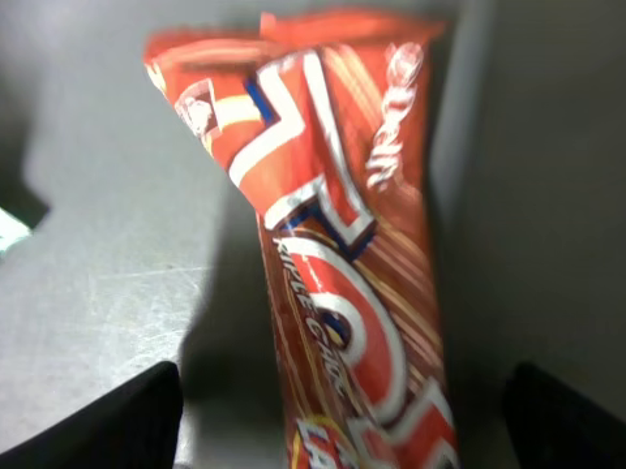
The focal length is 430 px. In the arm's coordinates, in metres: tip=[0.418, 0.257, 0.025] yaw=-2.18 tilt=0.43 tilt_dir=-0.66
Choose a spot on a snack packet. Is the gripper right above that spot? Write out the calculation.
Snack packet: pixel (296, 98)
Spot straight below the gripper: (338, 384)
Gap right in the image ≈ -0.008 m
Gap up in the image ≈ 0.057 m
Image right, in the arm's axes = (cos(yaw), sin(yaw)) = (cos(-2.18), sin(-2.18)) = (-0.572, -0.820)
Image up, in the arm's axes = (-sin(yaw), cos(yaw)) = (0.820, -0.572)
Move = gap right * image right + gap up * image up = -0.008 * (-0.572, -0.820) + 0.057 * (0.820, -0.572) = (0.051, -0.026) m
Target = tip + move = (0.418, 0.257) + (0.051, -0.026) = (0.469, 0.231) m
Length of the move = sqrt(0.051^2 + (-0.026)^2) = 0.057 m
Lined up (within 0.02 m)? 0.057 >= 0.02, so no
